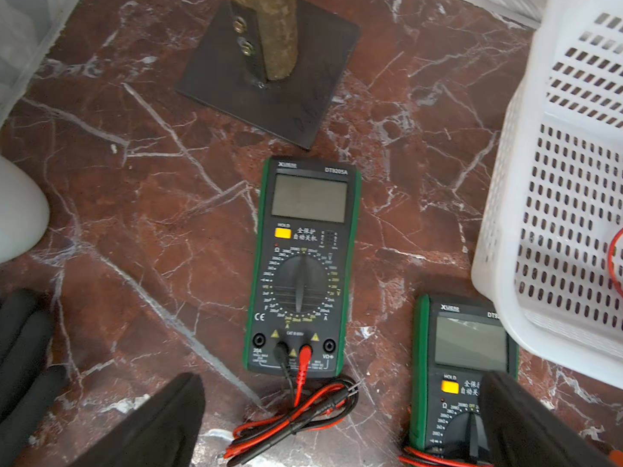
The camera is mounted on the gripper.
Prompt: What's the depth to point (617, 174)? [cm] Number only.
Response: 26.8

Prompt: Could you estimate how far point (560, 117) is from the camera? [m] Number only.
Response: 0.274

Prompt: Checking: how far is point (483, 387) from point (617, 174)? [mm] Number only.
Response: 335

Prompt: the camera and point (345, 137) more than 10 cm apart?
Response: yes

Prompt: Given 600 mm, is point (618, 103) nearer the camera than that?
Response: yes

